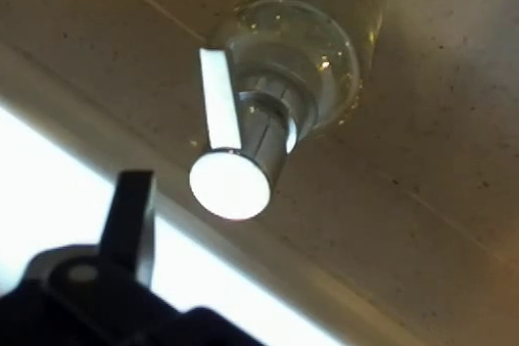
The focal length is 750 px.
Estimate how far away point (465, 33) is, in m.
0.401
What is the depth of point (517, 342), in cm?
42.0
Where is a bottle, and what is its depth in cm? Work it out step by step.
Position in the image: (287, 53)
Opposite edges: (214, 31), (349, 109)
Apparent size = √((349 - 214)² + (109 - 31)²) = 156 px
True size ≈ 6.4 cm
Depth = focal length · true size / apparent size = 750 · 6.4 / 156 = 30.8 cm
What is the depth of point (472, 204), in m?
0.454
